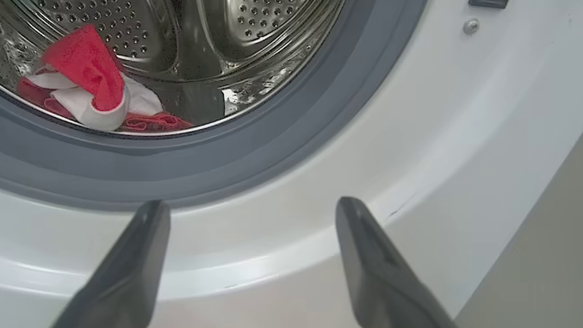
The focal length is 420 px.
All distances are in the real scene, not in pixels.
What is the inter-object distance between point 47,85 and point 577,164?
0.936 metres

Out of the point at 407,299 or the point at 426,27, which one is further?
the point at 426,27

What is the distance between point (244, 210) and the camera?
11.37 inches

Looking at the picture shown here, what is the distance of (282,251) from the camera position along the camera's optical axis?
1.012 feet

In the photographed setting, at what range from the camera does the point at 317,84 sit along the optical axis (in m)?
0.249

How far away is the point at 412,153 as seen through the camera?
0.272 meters

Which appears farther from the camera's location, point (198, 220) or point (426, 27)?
point (198, 220)

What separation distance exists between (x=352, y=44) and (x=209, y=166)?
113 mm

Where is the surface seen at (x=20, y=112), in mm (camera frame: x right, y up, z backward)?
(-183, 34, -264)

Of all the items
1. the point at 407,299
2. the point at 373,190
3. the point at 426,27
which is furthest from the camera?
the point at 373,190

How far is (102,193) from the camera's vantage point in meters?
0.259

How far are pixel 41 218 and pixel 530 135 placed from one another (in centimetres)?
31.0

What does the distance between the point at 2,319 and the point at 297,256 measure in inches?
8.79

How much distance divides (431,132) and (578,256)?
567 millimetres

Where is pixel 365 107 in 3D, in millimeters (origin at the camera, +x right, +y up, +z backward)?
(44, 33, -252)

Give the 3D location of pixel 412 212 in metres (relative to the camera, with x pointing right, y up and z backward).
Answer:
(0.080, -0.032, -0.290)

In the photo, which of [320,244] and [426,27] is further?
[320,244]

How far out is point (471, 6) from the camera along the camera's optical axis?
0.219 metres

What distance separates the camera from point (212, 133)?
0.284m

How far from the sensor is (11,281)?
27.1 centimetres

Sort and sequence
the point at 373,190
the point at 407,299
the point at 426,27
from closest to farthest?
the point at 407,299, the point at 426,27, the point at 373,190

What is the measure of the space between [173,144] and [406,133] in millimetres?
151

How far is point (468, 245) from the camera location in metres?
0.326
